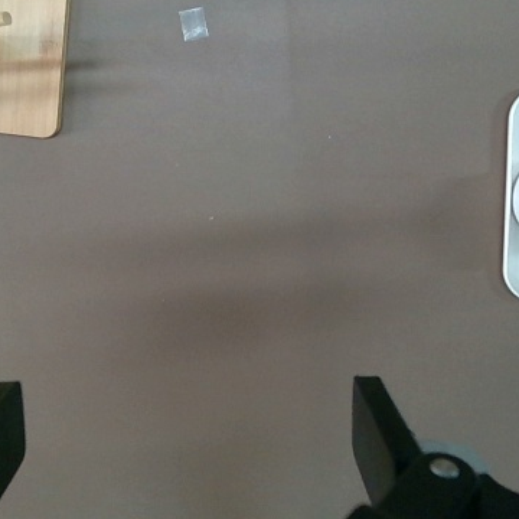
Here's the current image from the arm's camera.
1. Is 30 centimetres more than the distance from the fingertips to the small pale scrap? Return a boolean.
false
